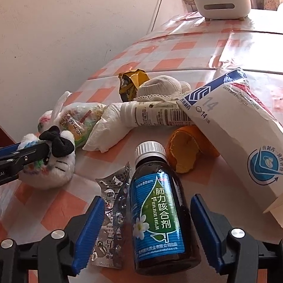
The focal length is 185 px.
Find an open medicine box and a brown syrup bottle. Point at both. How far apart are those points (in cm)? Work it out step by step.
Open medicine box: pixel (255, 142), depth: about 10.3 cm
Brown syrup bottle: pixel (159, 214), depth: about 10.5 cm
Offset across the image: about 7.5 cm
Depth offset = 10.5 - 10.3 = 0.2 cm
Distance = sqrt(offset across the image^2 + depth offset^2) = sqrt(7.5^2 + 0.2^2) = 7.5 cm
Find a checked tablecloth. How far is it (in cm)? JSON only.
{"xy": [166, 64], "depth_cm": 35.2}
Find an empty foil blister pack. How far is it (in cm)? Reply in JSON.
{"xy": [113, 217], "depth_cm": 15.9}
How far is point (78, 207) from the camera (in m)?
0.191
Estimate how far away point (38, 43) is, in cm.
46.1
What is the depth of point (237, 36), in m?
0.357
